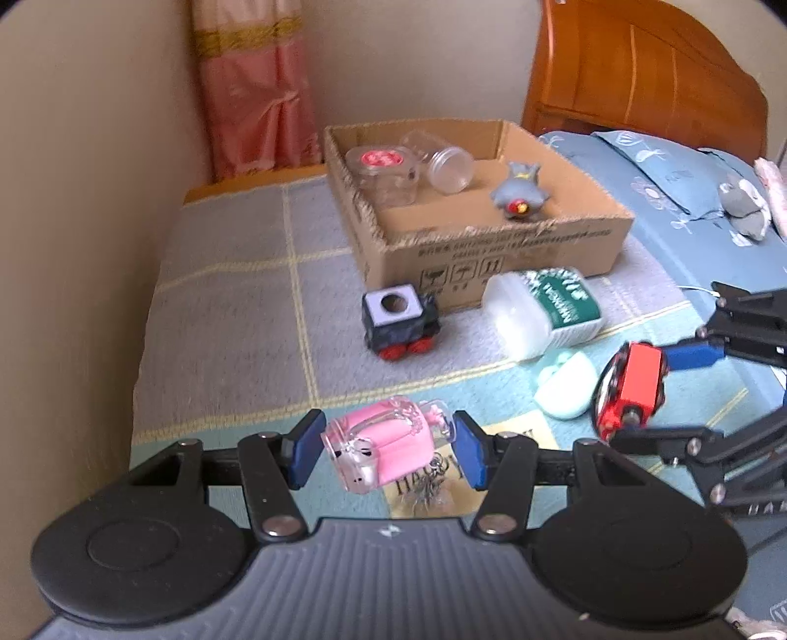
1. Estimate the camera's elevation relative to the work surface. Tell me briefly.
The camera is at 21.9 cm.
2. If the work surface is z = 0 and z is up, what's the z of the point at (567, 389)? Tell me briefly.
Its height is 2.1 cm.
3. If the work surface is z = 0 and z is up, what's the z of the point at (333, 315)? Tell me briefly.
It's 0.0 cm up.
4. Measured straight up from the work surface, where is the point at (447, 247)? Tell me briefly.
It's 7.0 cm up.
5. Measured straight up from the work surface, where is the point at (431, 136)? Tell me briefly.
Its height is 4.6 cm.
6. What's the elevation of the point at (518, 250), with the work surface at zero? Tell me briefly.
It's 5.6 cm up.
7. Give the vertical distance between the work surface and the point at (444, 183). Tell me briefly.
Its height is 2.8 cm.
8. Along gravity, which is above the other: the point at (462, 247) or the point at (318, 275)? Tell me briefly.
It's the point at (462, 247).
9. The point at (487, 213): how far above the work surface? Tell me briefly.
Its height is 1.5 cm.
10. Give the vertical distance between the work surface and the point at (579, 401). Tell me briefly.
It's 1.8 cm up.
